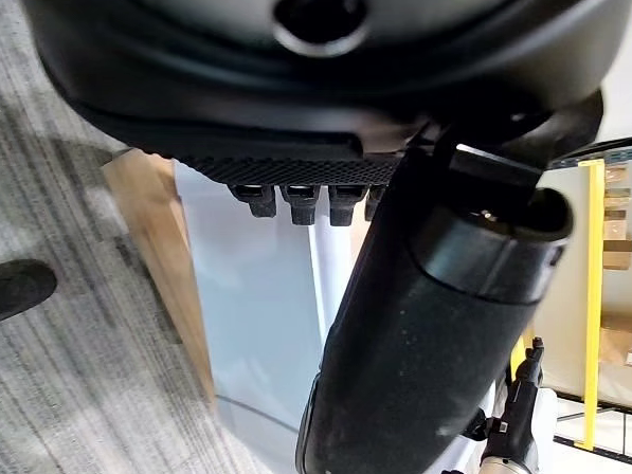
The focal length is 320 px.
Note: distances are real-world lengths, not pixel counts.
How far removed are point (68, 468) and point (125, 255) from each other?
0.354 m

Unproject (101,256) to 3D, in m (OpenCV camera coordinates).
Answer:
(-0.357, 0.033, 0.548)

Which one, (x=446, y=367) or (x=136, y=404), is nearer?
(x=446, y=367)

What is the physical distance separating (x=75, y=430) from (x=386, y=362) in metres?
0.675

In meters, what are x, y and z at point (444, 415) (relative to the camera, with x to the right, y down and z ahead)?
(0.032, 0.044, 0.077)

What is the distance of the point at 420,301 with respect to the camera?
66 millimetres

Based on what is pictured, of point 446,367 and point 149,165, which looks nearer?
point 446,367

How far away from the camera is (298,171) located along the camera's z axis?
9.5 centimetres

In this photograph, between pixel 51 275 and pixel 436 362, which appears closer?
pixel 436 362

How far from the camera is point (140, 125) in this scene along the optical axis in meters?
0.066

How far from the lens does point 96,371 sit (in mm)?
548

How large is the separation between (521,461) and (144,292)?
60.5cm

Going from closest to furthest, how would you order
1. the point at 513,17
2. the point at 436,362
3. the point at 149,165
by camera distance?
the point at 513,17
the point at 436,362
the point at 149,165

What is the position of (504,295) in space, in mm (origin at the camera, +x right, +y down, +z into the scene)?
(37, 12, 62)

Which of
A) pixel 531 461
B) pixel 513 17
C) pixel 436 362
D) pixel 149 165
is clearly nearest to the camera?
pixel 513 17

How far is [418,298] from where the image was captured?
0.066m

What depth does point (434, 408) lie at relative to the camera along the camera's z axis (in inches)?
3.01

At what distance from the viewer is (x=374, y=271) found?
0.238ft

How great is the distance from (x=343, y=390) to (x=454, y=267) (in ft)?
0.153

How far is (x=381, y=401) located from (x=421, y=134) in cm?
6.4

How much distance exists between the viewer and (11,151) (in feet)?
1.557

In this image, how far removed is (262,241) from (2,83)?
477mm

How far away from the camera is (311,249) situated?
0.256 meters
